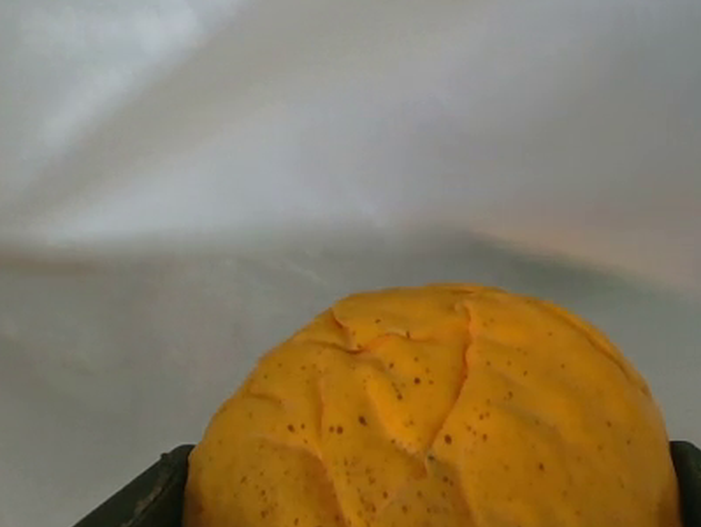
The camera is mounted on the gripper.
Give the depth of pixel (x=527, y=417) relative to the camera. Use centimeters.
approximately 8.1 centimeters

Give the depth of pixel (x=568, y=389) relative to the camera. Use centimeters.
approximately 8.5 centimeters

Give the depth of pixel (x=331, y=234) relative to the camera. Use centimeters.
approximately 21.5 centimeters

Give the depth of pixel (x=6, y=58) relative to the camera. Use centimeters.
approximately 26.9 centimeters

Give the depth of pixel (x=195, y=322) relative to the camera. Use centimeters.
approximately 21.3 centimeters

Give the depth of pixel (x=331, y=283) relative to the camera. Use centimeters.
approximately 20.9 centimeters

